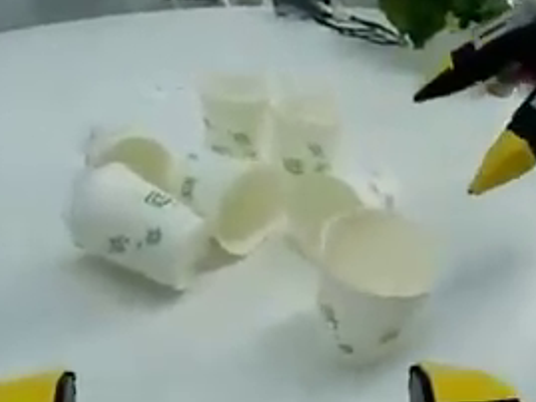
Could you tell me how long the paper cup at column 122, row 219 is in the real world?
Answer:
3.9 inches
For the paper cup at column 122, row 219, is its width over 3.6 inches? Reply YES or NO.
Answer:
NO
